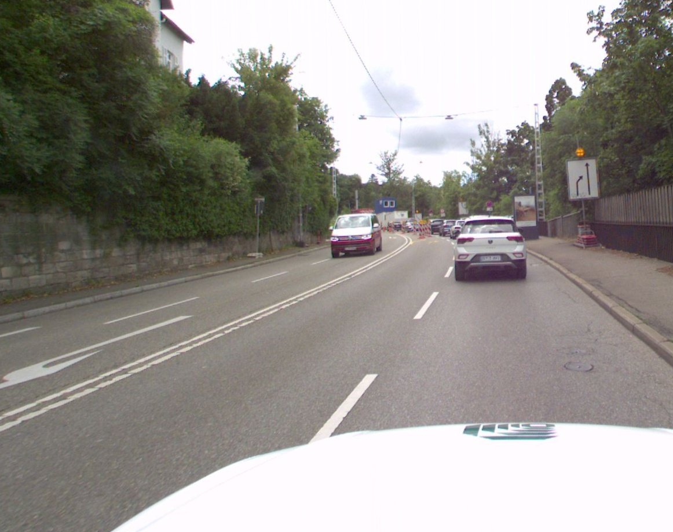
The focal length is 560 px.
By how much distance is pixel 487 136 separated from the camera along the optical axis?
218ft

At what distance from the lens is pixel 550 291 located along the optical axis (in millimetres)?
10501

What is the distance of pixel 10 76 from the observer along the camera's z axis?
1512 cm

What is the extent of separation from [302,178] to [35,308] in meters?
24.0

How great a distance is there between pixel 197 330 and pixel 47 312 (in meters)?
6.67

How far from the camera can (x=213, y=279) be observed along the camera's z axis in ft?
66.6

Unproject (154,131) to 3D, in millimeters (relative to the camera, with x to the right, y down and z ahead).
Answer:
(-5165, -4107, 19102)

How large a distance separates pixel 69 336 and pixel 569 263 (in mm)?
11198

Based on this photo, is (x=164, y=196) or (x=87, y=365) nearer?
(x=87, y=365)

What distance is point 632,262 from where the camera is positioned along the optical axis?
12960 mm

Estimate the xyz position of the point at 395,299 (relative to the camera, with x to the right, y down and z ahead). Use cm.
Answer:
(119, 61, 1079)

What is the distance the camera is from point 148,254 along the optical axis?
2149 cm

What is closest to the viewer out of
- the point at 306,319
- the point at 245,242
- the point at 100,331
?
the point at 306,319

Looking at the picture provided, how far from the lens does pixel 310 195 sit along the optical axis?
41850 millimetres

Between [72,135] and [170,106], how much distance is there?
4654 mm

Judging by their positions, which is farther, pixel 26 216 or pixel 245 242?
pixel 245 242

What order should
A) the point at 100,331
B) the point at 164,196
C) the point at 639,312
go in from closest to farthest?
the point at 639,312
the point at 100,331
the point at 164,196

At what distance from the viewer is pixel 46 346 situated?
9.34 meters

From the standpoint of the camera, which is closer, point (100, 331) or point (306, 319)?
point (306, 319)

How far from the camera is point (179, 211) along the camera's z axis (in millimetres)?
22982

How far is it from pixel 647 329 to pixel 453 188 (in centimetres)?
7320

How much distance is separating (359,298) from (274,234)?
24.0 meters

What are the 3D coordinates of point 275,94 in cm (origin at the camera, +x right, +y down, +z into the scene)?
(-308, -964, 3351)
